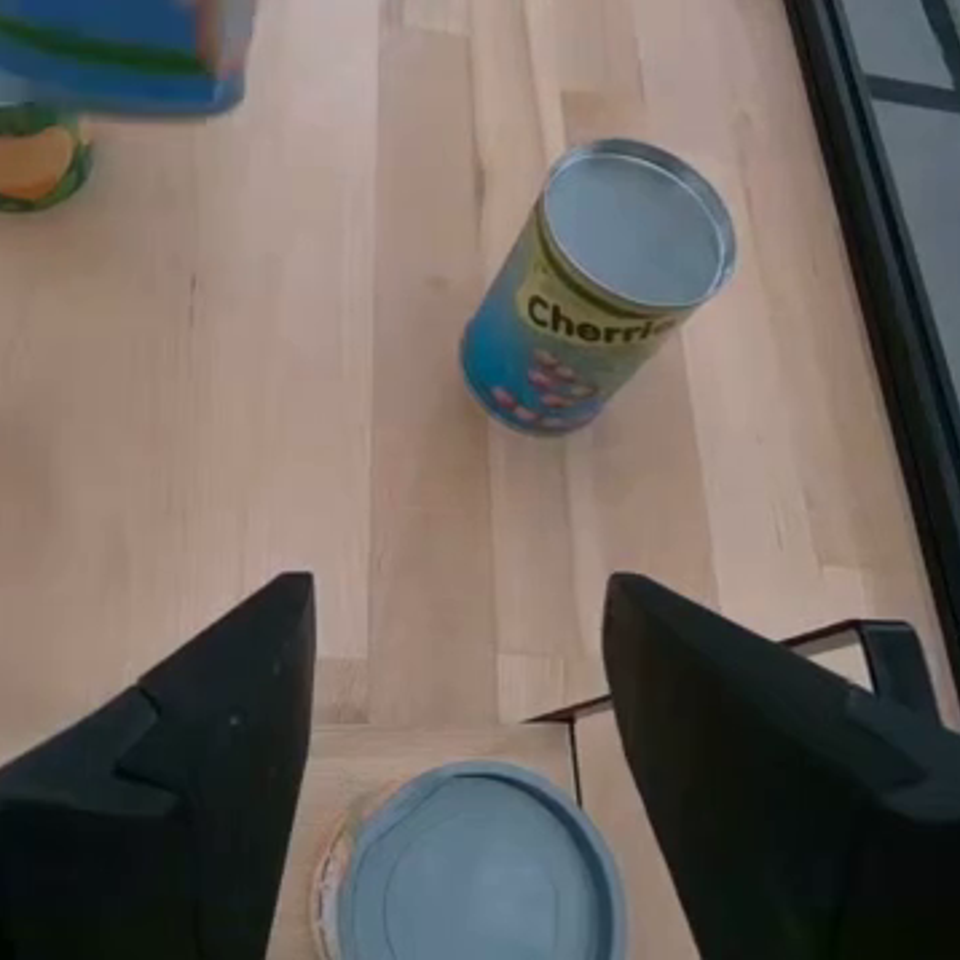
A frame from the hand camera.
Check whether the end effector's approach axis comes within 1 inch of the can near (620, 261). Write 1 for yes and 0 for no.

0

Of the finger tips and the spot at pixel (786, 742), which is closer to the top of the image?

the finger tips

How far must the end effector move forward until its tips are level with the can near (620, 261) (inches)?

7.4 inches

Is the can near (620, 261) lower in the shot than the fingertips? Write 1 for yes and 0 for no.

0

